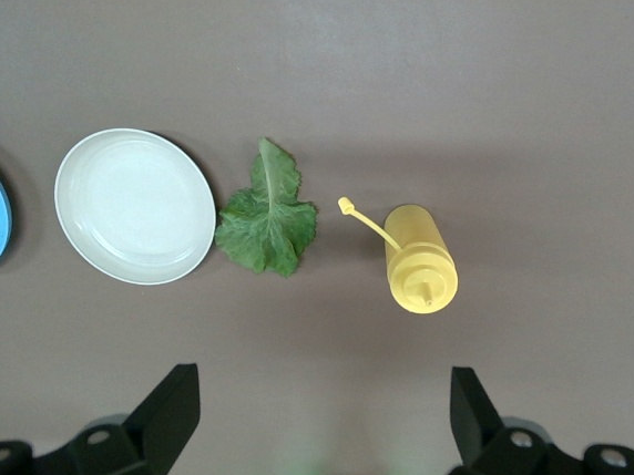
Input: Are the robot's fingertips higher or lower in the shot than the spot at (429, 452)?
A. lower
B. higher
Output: B.
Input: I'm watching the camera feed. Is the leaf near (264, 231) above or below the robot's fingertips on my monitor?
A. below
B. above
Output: B.
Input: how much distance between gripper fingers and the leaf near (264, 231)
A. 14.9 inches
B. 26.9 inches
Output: A.
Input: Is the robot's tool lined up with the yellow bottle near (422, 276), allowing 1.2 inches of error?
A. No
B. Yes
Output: A.
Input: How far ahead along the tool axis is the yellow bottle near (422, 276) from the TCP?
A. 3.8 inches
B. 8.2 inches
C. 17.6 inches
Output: B.
